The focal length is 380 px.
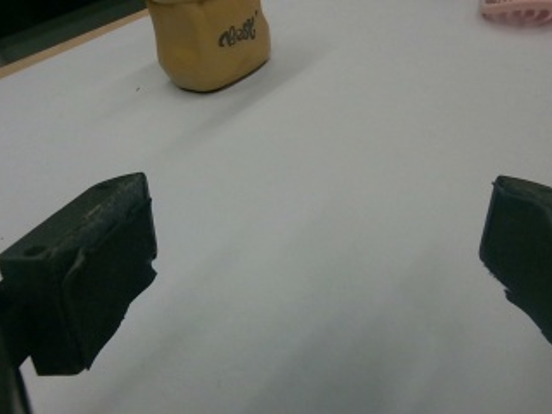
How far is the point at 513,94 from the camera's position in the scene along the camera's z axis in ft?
0.70

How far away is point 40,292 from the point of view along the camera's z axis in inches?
2.53

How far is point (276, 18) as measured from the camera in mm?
359

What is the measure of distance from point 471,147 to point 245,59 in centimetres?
16.3

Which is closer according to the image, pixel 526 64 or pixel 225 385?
pixel 225 385

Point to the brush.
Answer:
(533, 9)

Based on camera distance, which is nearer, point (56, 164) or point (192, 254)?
point (192, 254)

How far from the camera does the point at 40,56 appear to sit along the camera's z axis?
1.393ft

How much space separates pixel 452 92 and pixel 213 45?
0.15 m

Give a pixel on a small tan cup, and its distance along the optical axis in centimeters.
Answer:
(211,43), 24.5 centimeters

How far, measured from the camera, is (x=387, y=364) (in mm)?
120

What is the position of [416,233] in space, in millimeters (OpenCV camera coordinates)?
(59, 11, 155)

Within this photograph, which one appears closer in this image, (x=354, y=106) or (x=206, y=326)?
(x=206, y=326)

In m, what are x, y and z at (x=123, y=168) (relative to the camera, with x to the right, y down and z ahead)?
(-0.088, -0.022, 0.220)

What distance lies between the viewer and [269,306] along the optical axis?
0.14 metres

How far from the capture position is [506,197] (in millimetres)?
82

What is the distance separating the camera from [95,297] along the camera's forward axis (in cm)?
7.3

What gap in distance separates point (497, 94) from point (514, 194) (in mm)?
172
